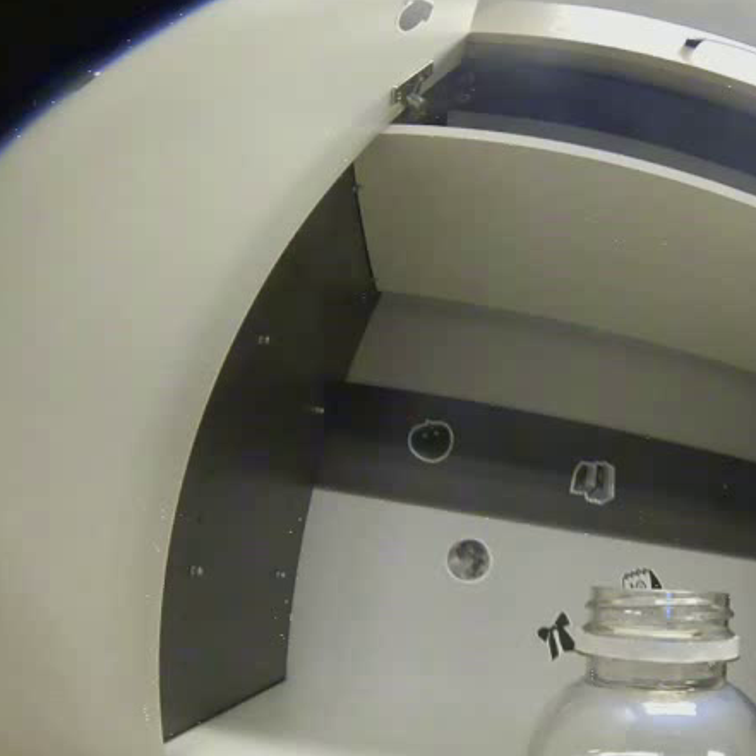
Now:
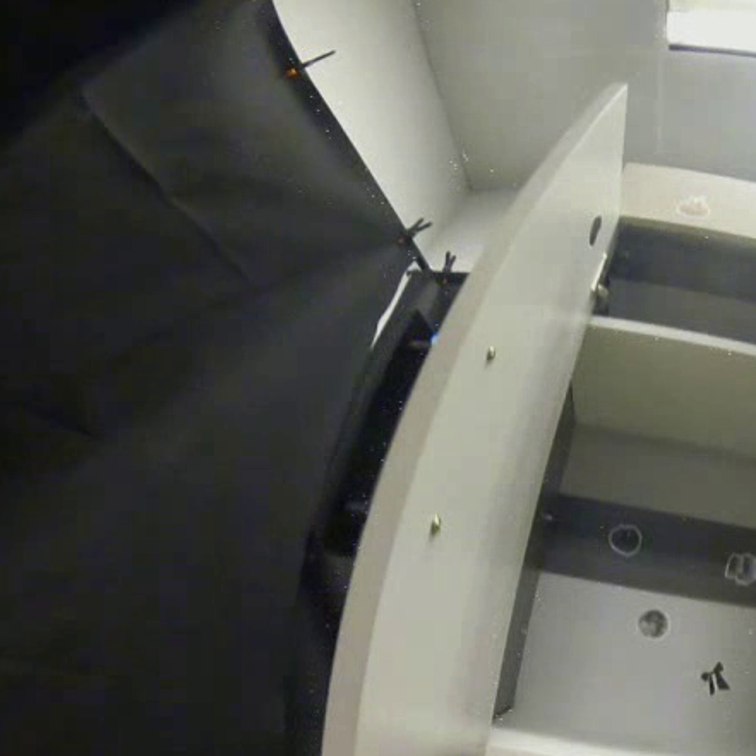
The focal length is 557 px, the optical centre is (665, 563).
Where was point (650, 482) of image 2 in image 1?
[472, 364]
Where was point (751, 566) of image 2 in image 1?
[607, 479]
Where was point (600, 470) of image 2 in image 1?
[406, 350]
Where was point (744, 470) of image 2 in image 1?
[603, 351]
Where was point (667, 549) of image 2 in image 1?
[489, 454]
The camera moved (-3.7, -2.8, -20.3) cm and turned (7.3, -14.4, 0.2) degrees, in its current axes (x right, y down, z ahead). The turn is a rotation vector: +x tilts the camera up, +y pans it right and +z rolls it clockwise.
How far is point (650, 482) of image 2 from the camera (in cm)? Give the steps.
Same point in image 1: (472, 364)
Lens distortion: too large to triangulate
Depth ≈ 72.5 cm
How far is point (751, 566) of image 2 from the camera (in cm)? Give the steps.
Same point in image 1: (607, 479)
Lens distortion: too large to triangulate
Depth ≈ 72.1 cm
